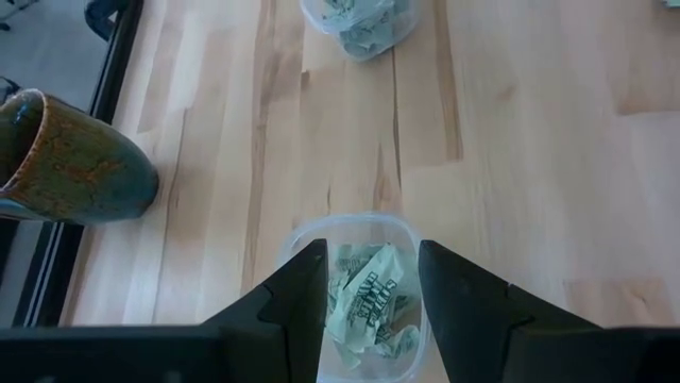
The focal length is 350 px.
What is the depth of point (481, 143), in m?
0.225
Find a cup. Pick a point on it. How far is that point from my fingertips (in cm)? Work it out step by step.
Where the fingertips would meet: pixel (375, 255), depth ≈ 11.0 cm
Cup: pixel (79, 177), depth ≈ 26.4 cm
Forward = object depth - fingertip depth = 26.4 - 11.0 = 15.4 cm
Right of the fingertips ≈ -21.5 cm
Down from the fingertips ≈ -3.3 cm
Straight-line distance = √(forward² + right² + down²) = √(15.4² + (-21.5)² + (-3.3)²) = 26.7 cm
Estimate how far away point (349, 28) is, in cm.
24.9
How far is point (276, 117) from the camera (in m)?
0.307
